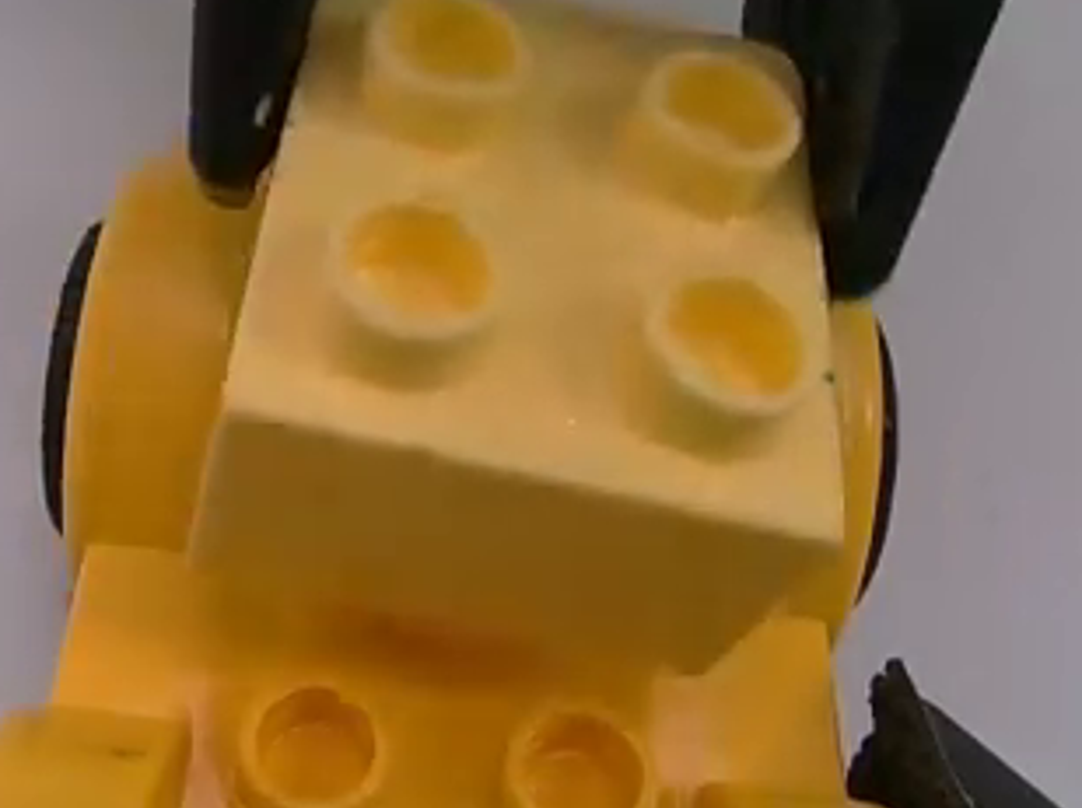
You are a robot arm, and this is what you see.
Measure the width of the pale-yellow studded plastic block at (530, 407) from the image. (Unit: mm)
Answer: 33 millimeters
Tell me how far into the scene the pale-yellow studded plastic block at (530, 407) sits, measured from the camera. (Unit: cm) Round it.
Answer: 8 centimeters
